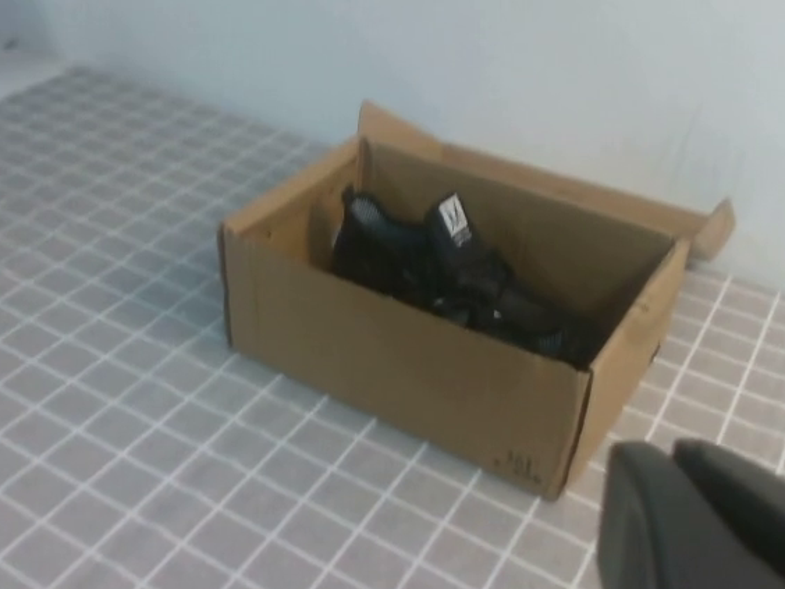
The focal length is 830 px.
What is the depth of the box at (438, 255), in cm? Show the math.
Actual size ≈ 34.4 cm
Endpoints: (284, 182), (651, 356)
Size in pixels = sqrt((651 - 284)^2 + (356 - 182)^2) = 406 px
Depth = focal length * actual size / size in pixels = 830 * 34.4 / 406 = 70.3 cm
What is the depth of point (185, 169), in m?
1.023
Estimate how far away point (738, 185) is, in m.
0.821
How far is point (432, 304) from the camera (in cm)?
71.4
